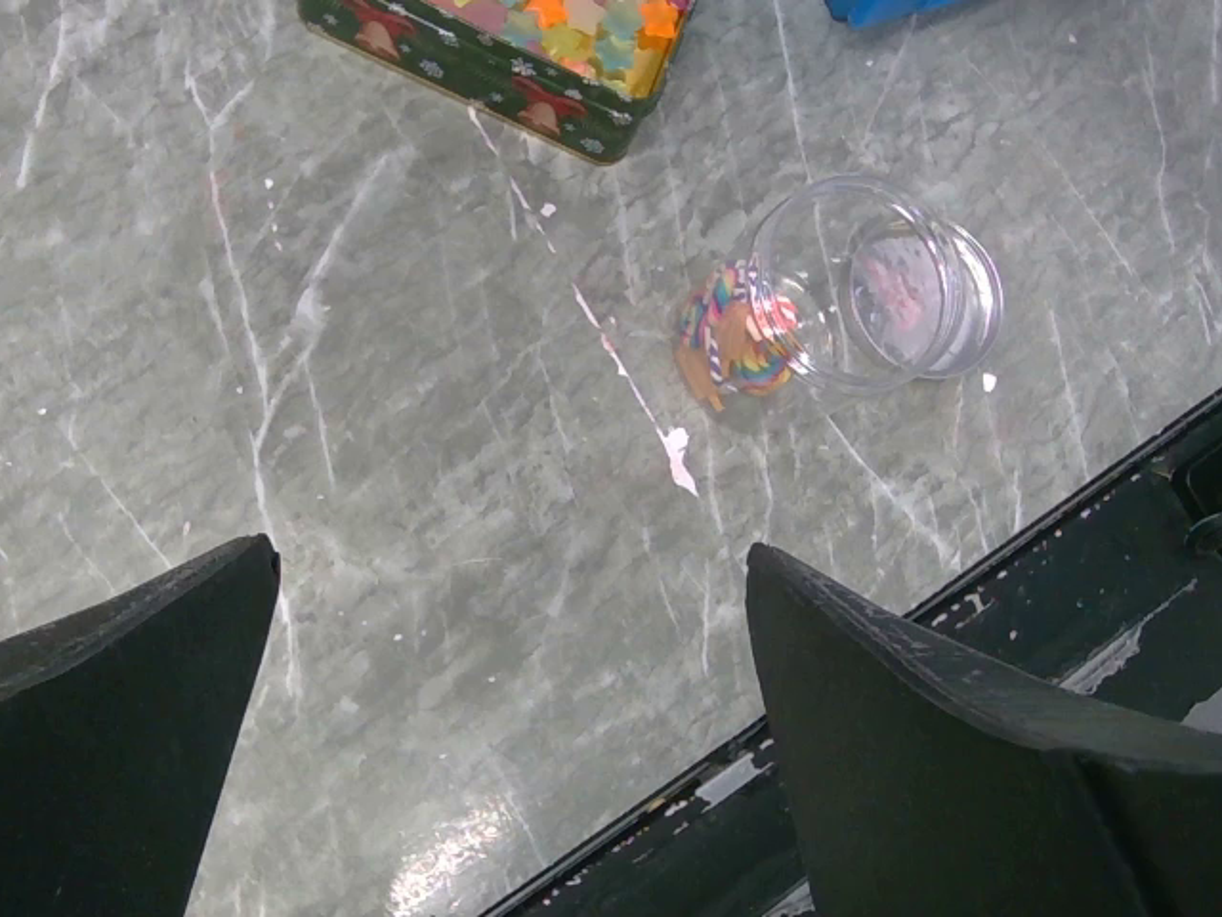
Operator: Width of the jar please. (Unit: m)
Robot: roughly 0.111 metres
